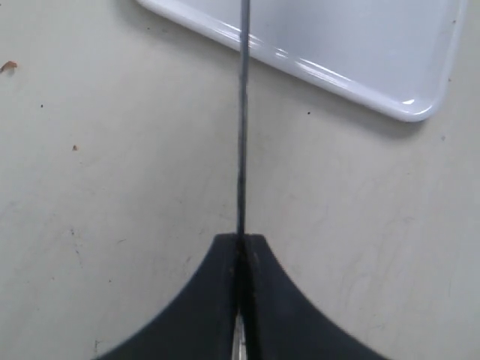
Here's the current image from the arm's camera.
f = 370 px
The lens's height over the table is 0.256 meters.
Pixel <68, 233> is 0.000 meters above the table.
